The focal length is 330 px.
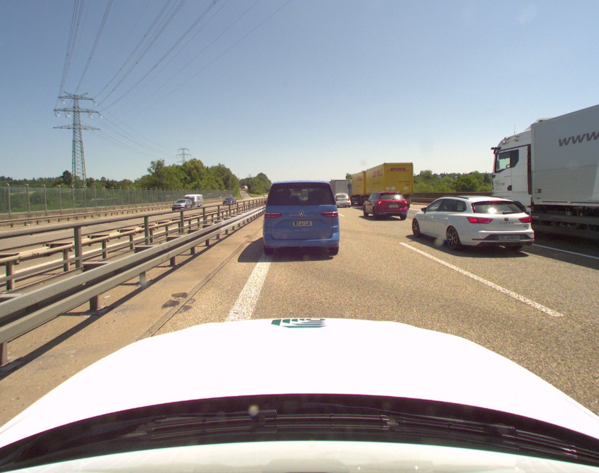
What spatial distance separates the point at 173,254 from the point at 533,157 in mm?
10689

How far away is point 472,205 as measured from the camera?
27.5ft

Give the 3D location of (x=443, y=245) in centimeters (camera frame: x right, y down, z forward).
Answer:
(411, 22, 964)

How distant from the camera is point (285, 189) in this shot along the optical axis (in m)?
7.84

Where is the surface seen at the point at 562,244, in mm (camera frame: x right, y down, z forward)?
(7298, 188, 9444)

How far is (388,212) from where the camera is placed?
1830 centimetres

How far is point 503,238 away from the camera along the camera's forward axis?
25.8 feet

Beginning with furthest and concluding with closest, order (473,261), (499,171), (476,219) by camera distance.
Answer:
(499,171)
(476,219)
(473,261)

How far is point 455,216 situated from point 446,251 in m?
0.95

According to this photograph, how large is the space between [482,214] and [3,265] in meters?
9.83

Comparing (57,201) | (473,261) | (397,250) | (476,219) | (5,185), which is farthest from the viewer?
(57,201)

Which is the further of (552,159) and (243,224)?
(243,224)

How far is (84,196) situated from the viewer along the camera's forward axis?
121 feet

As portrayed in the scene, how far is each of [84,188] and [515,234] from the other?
41874 mm

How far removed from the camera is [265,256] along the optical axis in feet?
27.0

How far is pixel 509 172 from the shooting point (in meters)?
11.5

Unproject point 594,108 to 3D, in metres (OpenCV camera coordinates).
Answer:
(7.35, -3.17, 8.04)

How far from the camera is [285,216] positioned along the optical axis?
307 inches

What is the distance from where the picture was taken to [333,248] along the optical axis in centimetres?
815

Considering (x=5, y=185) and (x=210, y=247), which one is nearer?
(x=210, y=247)

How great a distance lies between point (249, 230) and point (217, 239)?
260 cm

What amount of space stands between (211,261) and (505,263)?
6277 mm

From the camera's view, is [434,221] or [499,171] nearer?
[434,221]
